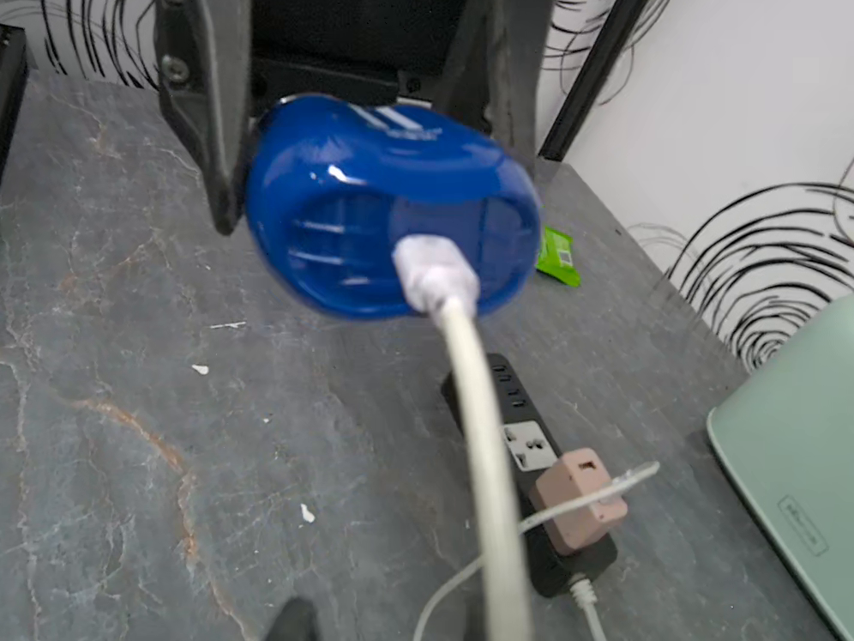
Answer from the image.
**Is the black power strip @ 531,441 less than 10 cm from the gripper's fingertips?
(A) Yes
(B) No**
(B)

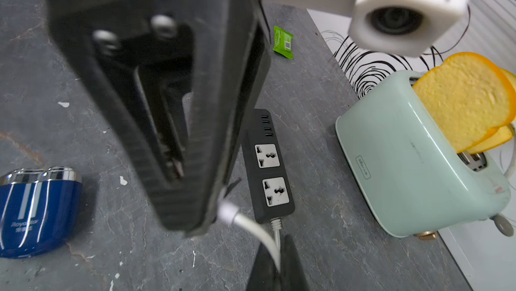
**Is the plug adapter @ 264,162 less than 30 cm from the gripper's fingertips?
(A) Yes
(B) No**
(A)

